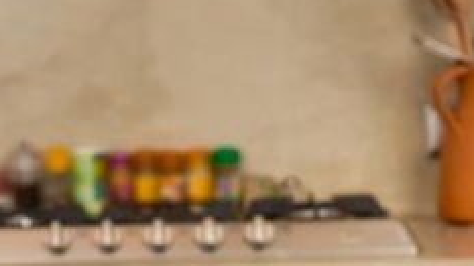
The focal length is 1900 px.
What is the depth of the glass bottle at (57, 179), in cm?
342.4
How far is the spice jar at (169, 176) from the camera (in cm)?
339.6
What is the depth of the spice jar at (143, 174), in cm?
339.8
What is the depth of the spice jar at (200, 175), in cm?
340.2
